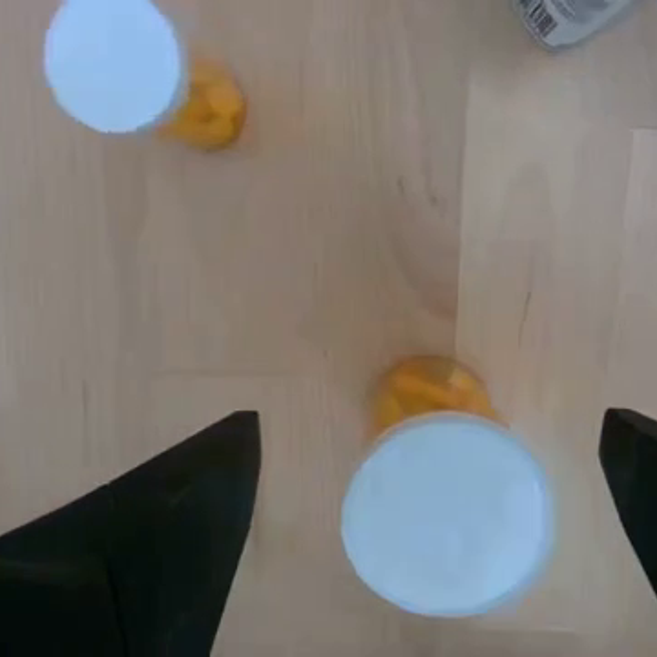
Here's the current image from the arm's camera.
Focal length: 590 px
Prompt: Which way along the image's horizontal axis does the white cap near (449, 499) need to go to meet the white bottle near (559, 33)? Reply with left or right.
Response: right

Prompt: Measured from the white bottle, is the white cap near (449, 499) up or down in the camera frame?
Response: down

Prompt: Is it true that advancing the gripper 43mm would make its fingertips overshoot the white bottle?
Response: No.

